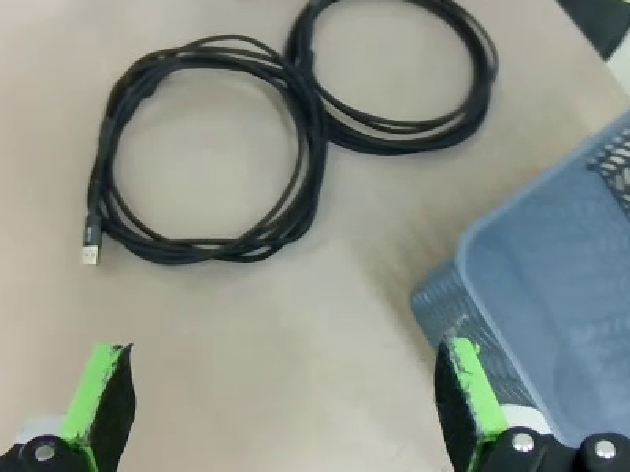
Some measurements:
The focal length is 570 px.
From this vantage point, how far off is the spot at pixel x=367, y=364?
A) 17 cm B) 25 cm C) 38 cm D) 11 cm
C)
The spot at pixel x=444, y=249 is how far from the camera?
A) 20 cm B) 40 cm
B)
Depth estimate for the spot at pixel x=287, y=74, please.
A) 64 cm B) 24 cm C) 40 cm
C)
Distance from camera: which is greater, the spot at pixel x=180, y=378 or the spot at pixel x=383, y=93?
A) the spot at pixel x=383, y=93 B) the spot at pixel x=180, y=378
A)
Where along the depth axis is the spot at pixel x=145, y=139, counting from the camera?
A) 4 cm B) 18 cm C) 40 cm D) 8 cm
C)
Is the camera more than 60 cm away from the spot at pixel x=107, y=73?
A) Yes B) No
B)
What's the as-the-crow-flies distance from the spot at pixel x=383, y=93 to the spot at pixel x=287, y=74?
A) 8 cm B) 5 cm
A)
